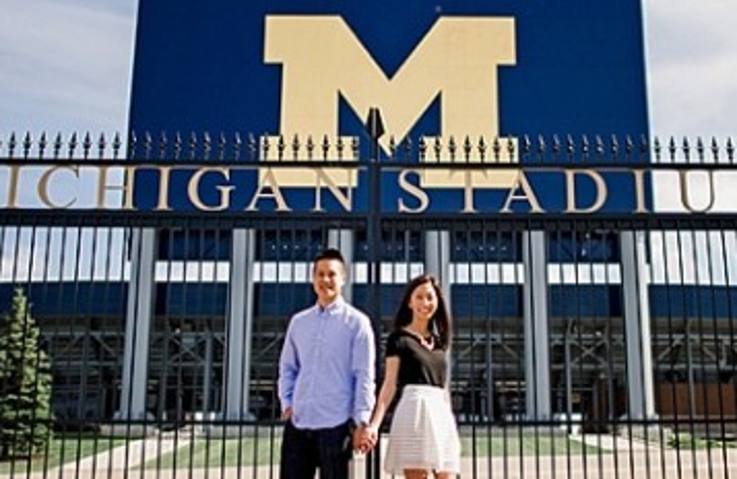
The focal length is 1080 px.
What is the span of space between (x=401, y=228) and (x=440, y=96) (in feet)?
52.2

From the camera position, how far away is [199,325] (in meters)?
32.8

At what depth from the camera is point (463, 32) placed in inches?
985

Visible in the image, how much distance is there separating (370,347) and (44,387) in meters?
21.5

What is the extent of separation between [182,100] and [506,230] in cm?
1671

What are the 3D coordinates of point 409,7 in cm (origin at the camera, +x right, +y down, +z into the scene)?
(98, -551, 2518)

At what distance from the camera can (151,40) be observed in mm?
24753

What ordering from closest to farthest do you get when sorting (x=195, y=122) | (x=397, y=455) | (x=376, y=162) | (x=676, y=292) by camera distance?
(x=397, y=455) → (x=376, y=162) → (x=195, y=122) → (x=676, y=292)

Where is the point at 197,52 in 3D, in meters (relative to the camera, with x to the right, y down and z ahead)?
(-3.92, -4.29, 24.45)

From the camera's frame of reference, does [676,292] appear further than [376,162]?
Yes

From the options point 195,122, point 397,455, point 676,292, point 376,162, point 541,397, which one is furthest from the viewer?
point 676,292

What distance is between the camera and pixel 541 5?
2547cm

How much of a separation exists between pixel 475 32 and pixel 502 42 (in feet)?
2.22

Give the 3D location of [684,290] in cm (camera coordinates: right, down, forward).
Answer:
(223, 35, 762)

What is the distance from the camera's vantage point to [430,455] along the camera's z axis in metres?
5.24

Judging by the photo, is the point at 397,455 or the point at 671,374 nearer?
the point at 397,455

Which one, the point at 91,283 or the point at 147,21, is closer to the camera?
the point at 91,283

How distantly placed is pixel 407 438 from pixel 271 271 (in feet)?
79.1

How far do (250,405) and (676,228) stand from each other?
69.8ft

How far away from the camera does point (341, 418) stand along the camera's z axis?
5318mm

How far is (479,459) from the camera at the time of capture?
69.0 ft

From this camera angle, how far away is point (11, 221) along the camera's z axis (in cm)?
818

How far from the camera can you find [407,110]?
23826 mm
